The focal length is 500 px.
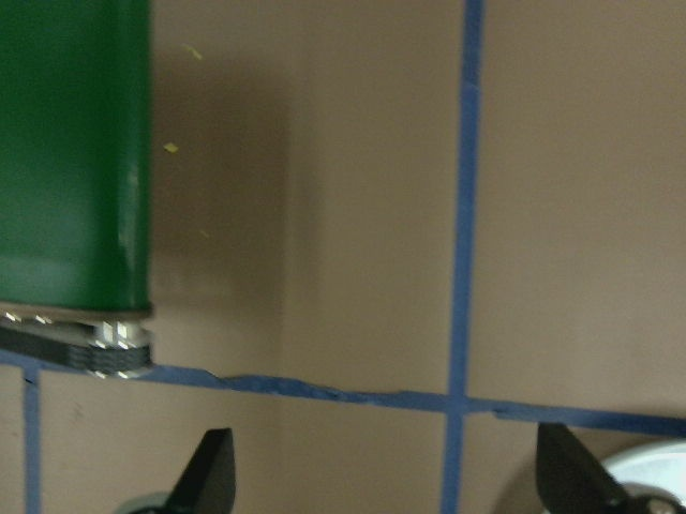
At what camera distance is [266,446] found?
27.7 cm

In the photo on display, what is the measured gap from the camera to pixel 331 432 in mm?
273

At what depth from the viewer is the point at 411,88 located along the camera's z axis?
252 mm

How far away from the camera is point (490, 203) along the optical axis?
255mm

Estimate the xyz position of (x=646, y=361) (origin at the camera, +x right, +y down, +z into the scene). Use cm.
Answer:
(15.4, 5.4, 25.5)

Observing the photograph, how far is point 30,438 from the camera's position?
0.292m

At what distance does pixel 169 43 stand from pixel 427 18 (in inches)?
5.30

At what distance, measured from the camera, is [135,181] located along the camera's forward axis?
20.6 cm

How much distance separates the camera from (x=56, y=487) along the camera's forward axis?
293mm

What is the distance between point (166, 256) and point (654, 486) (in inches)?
11.15

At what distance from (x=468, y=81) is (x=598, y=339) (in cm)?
14.8

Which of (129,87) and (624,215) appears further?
(624,215)

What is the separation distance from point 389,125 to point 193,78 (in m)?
0.107

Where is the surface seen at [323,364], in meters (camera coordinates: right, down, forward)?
(-0.013, 0.059, 0.270)

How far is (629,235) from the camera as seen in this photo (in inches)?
9.84

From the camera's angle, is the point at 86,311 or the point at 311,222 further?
the point at 311,222

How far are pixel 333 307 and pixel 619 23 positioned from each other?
7.91 inches

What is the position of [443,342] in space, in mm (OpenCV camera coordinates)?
(51, 46, 263)

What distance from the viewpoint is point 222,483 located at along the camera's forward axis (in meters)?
0.132

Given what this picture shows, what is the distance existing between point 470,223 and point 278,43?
0.136 metres

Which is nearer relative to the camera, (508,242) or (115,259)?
(115,259)
